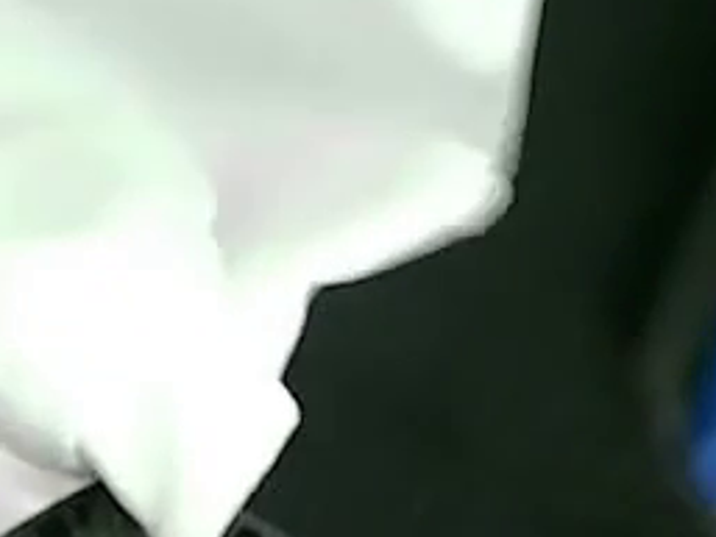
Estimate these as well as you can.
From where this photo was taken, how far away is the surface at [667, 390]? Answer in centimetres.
Close to 22.4 centimeters.
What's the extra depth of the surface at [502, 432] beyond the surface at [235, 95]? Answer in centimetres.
Looks like 3.6 centimeters.
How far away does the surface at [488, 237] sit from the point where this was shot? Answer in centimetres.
The camera is 22.9 centimeters from the surface at [488, 237].
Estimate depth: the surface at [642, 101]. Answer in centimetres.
Roughly 23.0 centimeters.
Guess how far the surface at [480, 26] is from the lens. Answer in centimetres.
Close to 20.6 centimeters.
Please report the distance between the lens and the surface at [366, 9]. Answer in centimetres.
The depth is 20.1 centimeters.
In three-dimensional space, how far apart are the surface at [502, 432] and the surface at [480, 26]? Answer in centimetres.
Around 7.4 centimeters.
